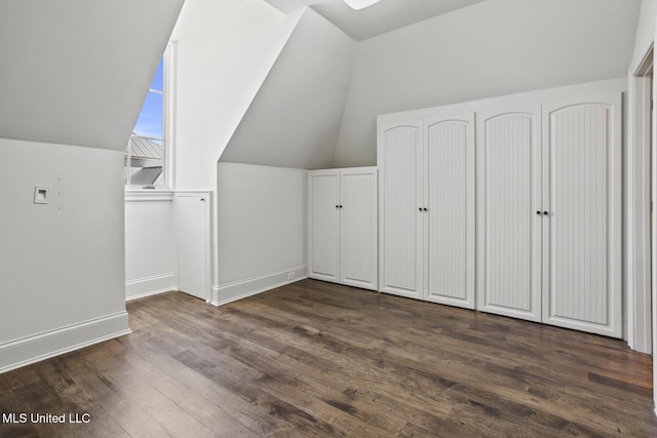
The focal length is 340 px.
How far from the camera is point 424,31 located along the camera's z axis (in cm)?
310

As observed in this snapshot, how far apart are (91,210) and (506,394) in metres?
2.95

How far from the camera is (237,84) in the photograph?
3.17 metres

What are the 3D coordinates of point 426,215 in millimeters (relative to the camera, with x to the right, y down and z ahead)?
(995, -31, 3477)

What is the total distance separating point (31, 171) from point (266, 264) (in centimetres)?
230

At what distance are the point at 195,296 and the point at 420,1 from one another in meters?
3.51

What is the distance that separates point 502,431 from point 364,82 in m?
3.36

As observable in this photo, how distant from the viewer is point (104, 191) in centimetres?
256

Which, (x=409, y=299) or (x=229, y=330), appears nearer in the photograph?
(x=229, y=330)

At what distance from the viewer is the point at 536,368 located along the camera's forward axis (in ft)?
7.07

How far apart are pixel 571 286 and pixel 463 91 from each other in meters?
1.96

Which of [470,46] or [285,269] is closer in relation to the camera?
[470,46]

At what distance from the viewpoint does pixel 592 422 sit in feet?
5.39

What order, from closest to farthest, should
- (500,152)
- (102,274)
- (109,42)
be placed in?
(109,42) → (102,274) → (500,152)

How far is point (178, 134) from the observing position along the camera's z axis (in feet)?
12.6

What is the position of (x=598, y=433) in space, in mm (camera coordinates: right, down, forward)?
(1234, 978, 1562)

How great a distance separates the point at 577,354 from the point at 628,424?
30.6 inches

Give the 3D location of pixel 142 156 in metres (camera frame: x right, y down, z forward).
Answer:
(-2.04, -0.68, 3.75)

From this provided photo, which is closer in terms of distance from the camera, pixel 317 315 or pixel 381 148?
pixel 317 315

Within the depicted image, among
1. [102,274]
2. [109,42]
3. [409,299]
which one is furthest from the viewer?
[409,299]

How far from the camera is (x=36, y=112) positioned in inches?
82.8

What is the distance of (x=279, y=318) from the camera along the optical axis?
3.07m

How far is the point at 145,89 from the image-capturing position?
2.37m
